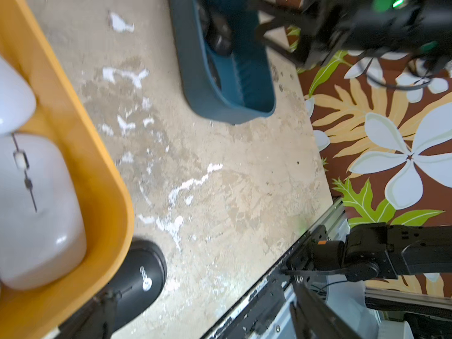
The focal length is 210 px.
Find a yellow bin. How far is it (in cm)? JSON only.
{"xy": [104, 179], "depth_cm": 16.5}
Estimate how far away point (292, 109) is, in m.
0.561
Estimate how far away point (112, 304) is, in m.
0.090
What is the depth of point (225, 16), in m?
0.395
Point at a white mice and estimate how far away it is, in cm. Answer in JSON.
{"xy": [23, 209], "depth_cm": 14.7}
